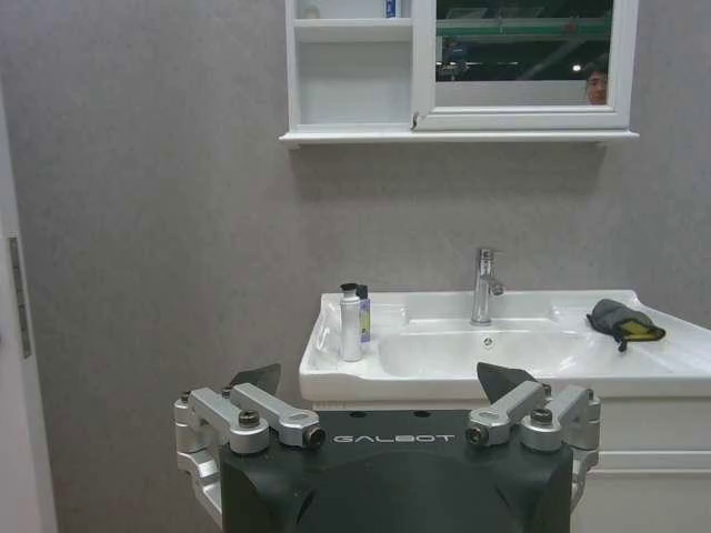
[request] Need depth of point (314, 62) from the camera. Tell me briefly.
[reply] 105.3cm or so.
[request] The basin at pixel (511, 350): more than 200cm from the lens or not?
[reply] Nope.
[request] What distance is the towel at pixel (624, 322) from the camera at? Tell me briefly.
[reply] Approximately 95.8cm.
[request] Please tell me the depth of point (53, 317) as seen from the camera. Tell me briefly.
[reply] About 117.0cm.
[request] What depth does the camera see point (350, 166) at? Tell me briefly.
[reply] Roughly 109.5cm.
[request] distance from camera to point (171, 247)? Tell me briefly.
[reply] 113.4cm from the camera.
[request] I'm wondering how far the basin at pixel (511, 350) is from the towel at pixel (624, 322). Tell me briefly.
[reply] Around 24.9cm, point to point.
